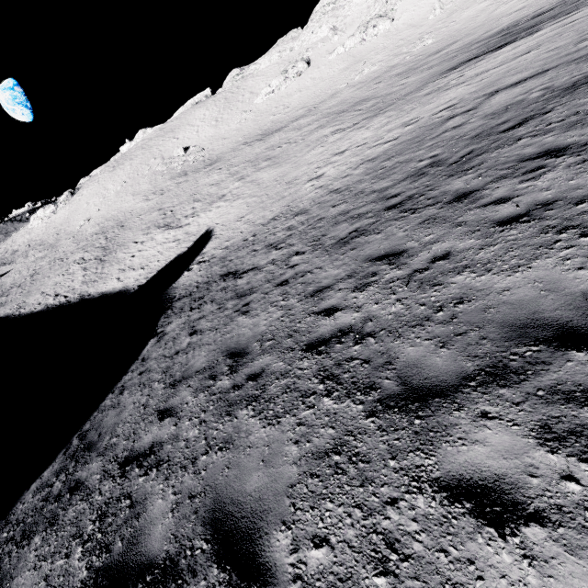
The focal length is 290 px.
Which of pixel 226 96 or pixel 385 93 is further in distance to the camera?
pixel 226 96

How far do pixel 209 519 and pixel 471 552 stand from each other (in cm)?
278

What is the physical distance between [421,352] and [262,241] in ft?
44.7

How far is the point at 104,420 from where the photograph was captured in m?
8.00

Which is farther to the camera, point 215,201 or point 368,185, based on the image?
point 215,201

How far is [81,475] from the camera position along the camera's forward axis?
19.9ft

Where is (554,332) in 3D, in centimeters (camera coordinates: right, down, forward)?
(280, 41, 316)

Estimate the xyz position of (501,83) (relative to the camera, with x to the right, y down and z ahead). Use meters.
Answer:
(9.45, -9.61, 13.41)

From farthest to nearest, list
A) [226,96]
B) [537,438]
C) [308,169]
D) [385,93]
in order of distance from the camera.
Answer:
[226,96]
[385,93]
[308,169]
[537,438]

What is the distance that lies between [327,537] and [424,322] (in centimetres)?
298

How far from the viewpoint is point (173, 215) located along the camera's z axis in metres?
36.1

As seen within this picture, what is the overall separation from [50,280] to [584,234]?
4609 cm

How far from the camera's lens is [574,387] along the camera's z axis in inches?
104

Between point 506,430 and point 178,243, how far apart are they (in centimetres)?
3026

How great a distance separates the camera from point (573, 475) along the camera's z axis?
218cm

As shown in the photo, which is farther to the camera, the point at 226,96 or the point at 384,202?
the point at 226,96

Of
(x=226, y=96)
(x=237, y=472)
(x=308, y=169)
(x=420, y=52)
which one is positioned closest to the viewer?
(x=237, y=472)

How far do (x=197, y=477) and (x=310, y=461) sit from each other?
1844 mm

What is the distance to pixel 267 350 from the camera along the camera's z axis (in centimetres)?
627

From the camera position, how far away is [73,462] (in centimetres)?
675

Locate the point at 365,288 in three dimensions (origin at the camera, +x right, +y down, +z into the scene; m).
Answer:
(1.48, -0.11, 6.12)

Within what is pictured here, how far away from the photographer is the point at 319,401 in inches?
163

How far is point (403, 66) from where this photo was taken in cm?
3816
